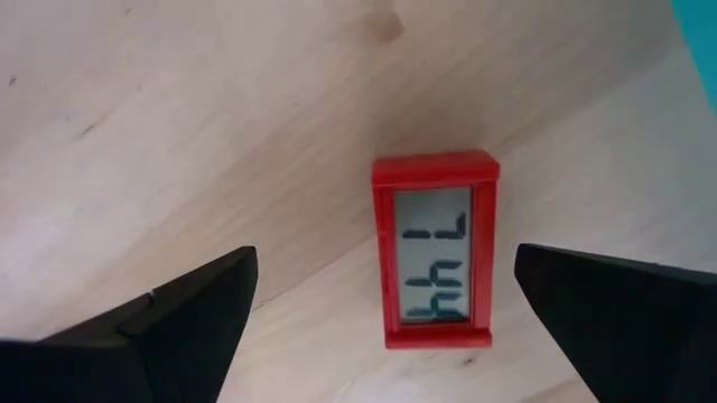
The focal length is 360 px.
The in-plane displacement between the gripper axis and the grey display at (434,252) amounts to 1.3 cm to the right and 0.2 cm up.
